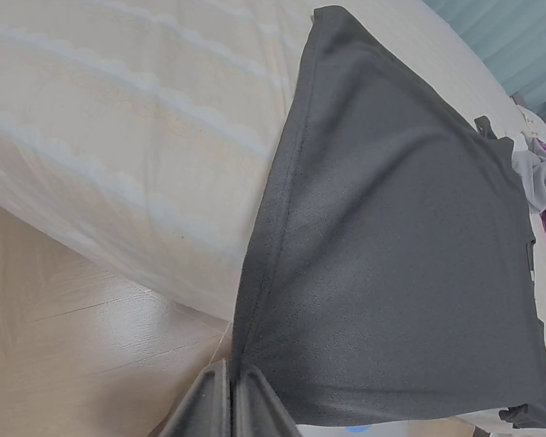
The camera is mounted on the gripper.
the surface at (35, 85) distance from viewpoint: 12.2 centimeters
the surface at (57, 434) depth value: 28.2 centimeters
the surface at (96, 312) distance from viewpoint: 41.9 centimeters
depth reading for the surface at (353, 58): 25.1 centimeters
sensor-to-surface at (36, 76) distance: 12.3 centimeters
